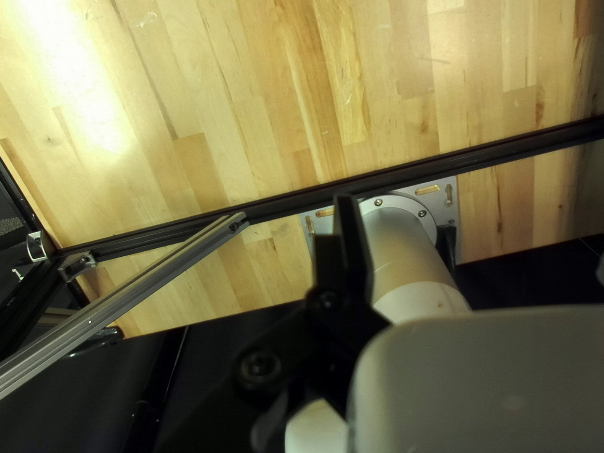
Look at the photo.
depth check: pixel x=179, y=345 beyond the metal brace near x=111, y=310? yes
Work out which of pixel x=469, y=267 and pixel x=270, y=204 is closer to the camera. pixel x=270, y=204
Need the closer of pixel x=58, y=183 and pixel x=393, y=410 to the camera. pixel x=393, y=410
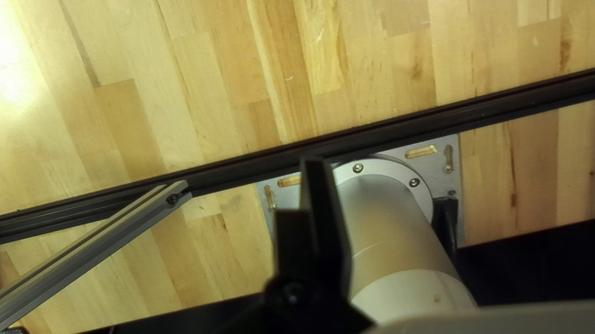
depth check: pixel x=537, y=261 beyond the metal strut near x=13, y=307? yes
